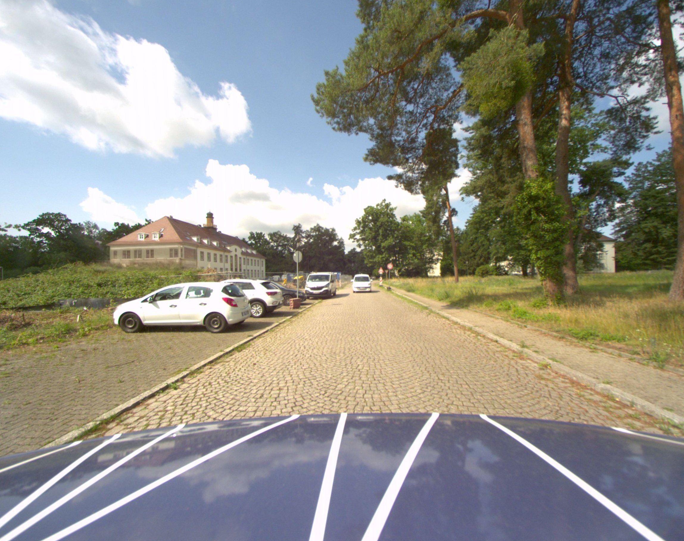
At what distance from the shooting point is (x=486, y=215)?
47893 millimetres

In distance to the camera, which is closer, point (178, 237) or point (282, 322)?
point (282, 322)

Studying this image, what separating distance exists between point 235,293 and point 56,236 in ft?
313

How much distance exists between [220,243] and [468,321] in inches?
3128

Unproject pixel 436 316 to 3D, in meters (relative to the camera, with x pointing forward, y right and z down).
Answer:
(10.92, 3.88, 1.90)

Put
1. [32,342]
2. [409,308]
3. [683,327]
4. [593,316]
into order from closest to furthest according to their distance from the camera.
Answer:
[683,327] < [32,342] < [593,316] < [409,308]

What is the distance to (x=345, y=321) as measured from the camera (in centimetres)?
1016

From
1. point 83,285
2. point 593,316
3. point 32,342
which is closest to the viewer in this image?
point 32,342

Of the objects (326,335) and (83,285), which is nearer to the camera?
(326,335)

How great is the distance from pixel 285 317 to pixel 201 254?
202 ft

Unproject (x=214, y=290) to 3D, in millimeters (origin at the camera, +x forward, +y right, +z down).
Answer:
(8096, -3768, 594)

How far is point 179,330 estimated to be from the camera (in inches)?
310

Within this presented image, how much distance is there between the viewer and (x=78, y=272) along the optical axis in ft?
75.5

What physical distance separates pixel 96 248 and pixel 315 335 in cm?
10251

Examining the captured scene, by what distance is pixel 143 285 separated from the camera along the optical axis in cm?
1778

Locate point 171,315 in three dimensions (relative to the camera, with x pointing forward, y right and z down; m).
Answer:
(7.83, -4.88, 1.30)

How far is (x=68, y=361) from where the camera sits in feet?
19.0

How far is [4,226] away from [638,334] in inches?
3027

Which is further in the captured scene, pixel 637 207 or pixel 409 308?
pixel 637 207

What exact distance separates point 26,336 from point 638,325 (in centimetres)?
1579

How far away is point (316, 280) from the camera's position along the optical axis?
2200 cm

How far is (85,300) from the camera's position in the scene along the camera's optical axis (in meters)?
16.3

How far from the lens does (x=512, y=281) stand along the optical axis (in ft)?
89.3
